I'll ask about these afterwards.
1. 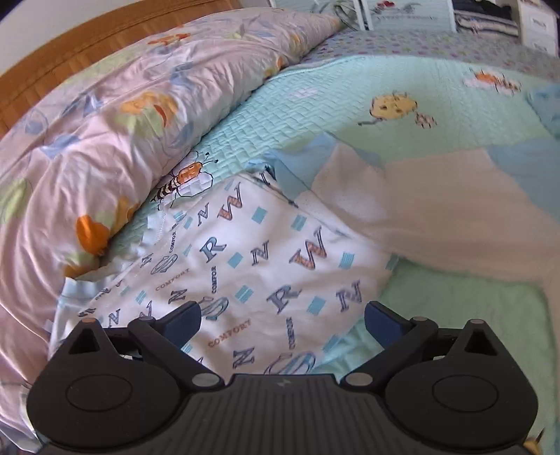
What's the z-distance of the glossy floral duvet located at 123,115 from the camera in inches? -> 11.3
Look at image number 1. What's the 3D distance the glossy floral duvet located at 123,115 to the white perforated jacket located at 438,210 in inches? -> 15.9
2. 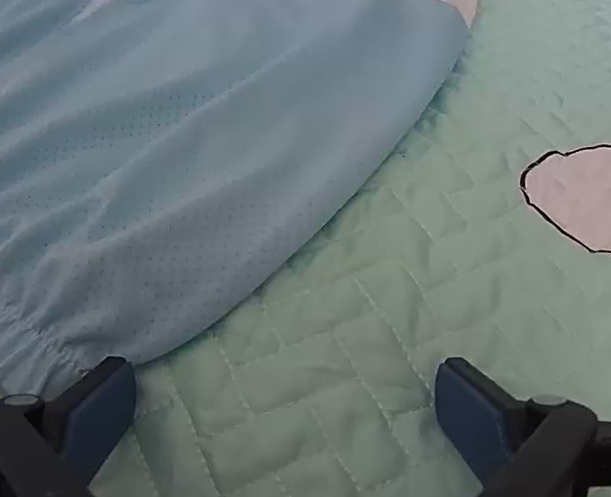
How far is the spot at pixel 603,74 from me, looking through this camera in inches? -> 10.5
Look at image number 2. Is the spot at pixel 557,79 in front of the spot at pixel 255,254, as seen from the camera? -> no
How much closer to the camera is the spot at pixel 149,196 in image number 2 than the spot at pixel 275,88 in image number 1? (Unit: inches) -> 12.4
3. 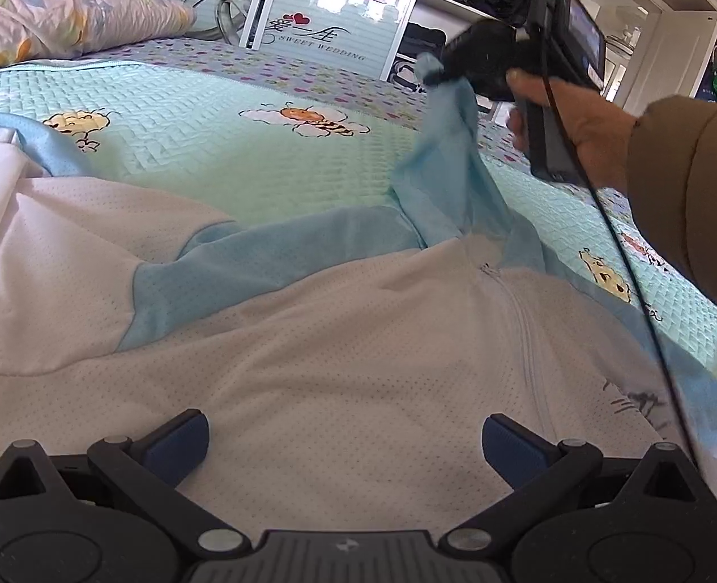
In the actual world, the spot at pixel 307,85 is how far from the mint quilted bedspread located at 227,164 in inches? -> 23.7
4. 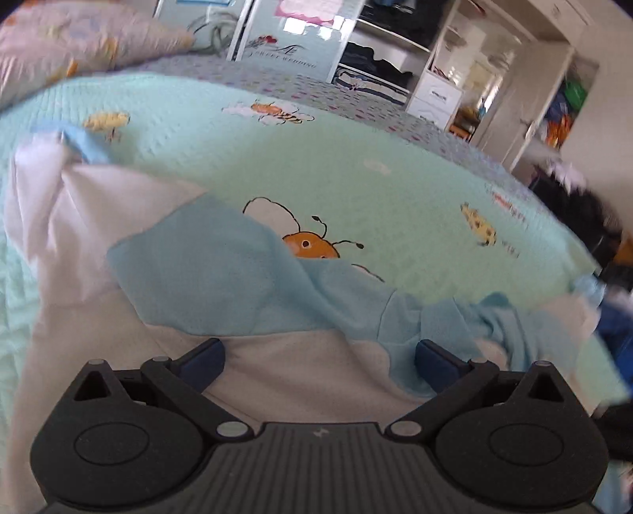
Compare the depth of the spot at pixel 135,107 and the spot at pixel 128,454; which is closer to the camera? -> spot at pixel 128,454
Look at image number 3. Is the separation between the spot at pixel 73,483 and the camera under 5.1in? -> yes
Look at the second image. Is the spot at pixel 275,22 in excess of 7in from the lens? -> yes
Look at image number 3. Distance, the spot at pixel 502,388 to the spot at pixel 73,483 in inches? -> 7.2
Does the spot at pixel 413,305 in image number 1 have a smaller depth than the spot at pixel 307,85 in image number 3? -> yes
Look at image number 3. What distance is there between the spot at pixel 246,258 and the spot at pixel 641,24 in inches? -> 146.2
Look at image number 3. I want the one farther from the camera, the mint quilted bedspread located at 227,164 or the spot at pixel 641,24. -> spot at pixel 641,24
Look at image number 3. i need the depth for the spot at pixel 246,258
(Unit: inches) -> 8.2
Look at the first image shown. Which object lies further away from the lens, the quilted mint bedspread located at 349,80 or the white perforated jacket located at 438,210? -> quilted mint bedspread
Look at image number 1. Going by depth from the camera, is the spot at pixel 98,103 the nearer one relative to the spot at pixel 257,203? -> no
